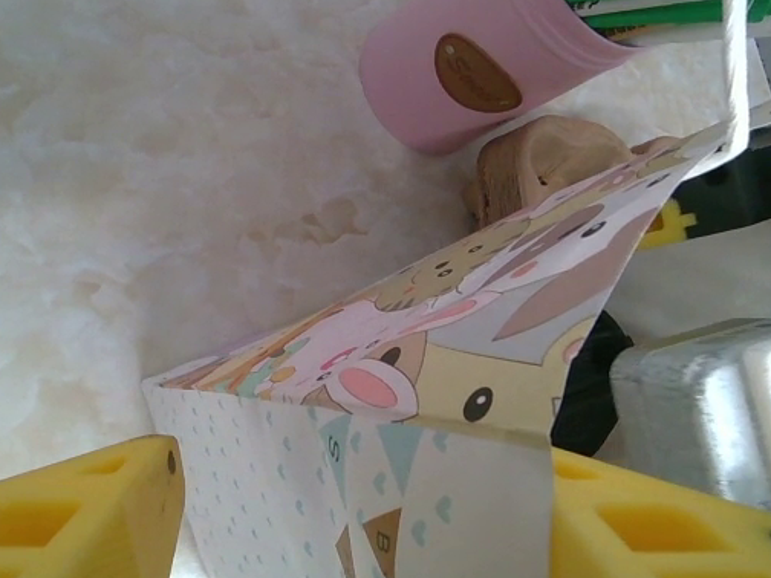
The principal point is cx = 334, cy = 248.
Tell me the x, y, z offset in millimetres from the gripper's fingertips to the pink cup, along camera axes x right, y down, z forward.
(79, -140, 216)
